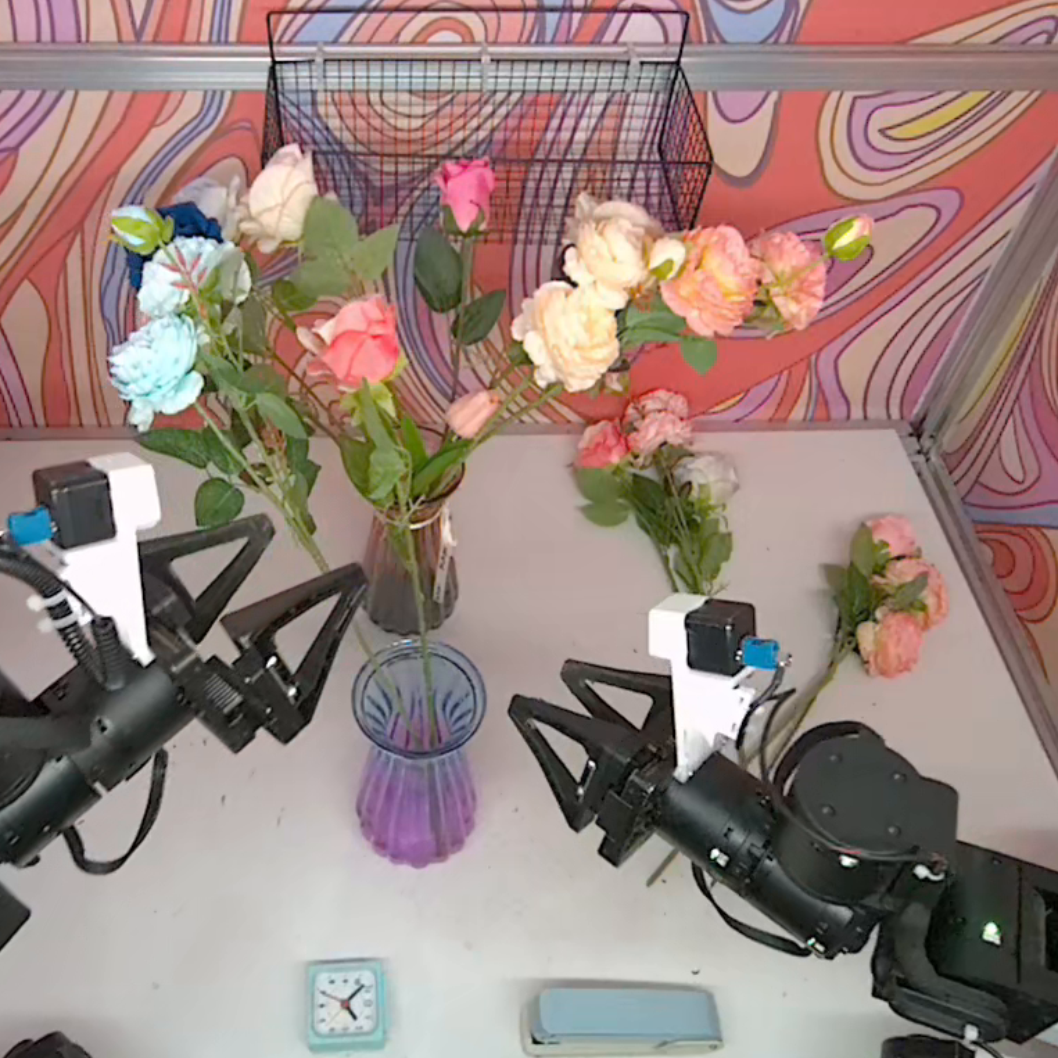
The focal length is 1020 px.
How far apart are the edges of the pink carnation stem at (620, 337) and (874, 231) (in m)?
0.186
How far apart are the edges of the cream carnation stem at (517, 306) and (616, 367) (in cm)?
8.4
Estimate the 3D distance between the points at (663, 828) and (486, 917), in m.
0.374
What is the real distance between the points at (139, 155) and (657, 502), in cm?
66.2
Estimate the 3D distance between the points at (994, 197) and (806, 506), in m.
0.372
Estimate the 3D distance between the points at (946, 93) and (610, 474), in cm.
49.8
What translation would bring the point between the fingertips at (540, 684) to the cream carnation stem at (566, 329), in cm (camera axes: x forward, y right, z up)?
10.2, 3.2, 23.5
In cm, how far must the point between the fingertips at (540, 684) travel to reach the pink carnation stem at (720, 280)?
31.4
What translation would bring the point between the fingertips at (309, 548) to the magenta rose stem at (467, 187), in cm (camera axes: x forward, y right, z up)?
25.3, 9.8, 27.4
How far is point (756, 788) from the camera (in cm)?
53.4
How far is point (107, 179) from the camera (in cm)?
103.2
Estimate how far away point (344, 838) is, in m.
0.911
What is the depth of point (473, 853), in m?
0.896
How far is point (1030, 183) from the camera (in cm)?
104.9
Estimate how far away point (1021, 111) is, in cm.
99.4
